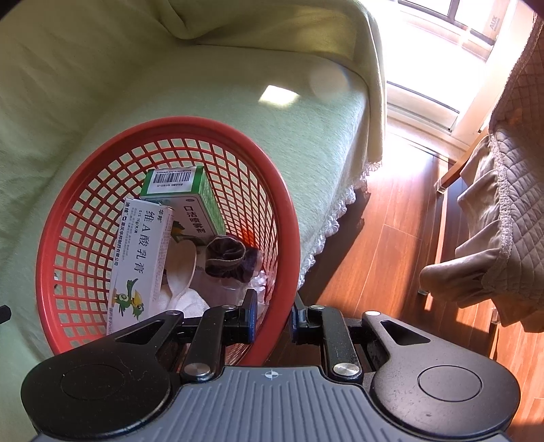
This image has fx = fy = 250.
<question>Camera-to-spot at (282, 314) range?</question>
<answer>I'd estimate 0.106m.</answer>
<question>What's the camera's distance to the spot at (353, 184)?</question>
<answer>Roughly 0.624m from the viewpoint.</answer>
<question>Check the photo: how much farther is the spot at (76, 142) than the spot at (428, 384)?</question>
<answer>Estimated 0.317m.</answer>
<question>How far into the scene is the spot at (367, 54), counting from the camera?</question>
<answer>0.410m from the camera.</answer>
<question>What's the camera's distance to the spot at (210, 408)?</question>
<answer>I'd say 0.047m.</answer>
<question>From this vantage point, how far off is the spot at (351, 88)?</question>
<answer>Around 0.435m.</answer>
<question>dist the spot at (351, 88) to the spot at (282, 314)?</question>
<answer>My estimate is 0.478m.</answer>
